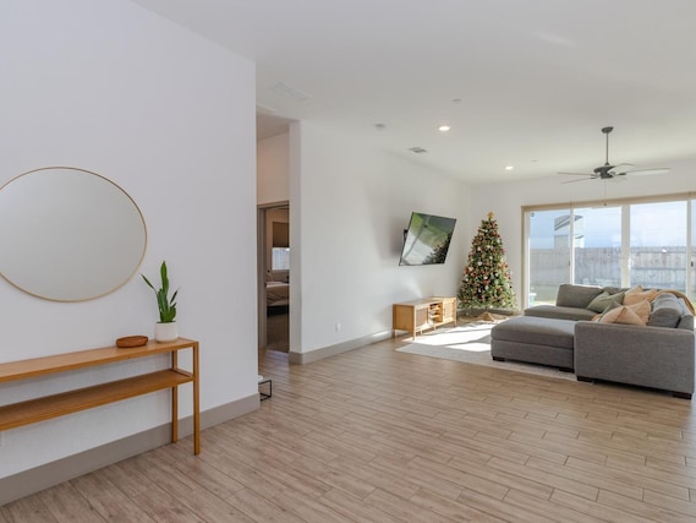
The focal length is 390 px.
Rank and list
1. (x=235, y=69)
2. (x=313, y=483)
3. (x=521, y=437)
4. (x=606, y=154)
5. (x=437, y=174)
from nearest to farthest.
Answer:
(x=313, y=483) < (x=521, y=437) < (x=235, y=69) < (x=606, y=154) < (x=437, y=174)

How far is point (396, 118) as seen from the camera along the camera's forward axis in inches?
191

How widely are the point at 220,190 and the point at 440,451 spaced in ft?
8.96

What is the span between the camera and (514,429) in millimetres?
3108

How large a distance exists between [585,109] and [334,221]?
3404 millimetres

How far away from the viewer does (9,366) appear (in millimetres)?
2200

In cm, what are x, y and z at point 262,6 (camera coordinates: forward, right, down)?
(280, -61, -183)

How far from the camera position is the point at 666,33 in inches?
115

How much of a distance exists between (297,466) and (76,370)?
1.57 metres

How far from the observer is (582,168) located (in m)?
7.39

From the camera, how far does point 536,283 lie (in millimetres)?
8610

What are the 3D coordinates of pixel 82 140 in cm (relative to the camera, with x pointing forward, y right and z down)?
(259, -172, -79)

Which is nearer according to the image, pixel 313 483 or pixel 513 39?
pixel 313 483

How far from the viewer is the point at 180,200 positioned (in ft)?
10.2

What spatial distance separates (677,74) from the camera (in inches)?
139

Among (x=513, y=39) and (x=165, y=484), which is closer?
(x=165, y=484)

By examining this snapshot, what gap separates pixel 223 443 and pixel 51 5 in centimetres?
313

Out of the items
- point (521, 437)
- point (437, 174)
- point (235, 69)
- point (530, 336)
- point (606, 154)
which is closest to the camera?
point (521, 437)

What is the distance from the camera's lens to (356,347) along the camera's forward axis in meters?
5.89

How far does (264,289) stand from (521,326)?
3720mm

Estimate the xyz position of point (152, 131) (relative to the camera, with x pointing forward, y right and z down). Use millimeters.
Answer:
(2936, -1449, -965)

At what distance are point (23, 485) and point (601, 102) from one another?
5.95m

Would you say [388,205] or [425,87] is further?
[388,205]
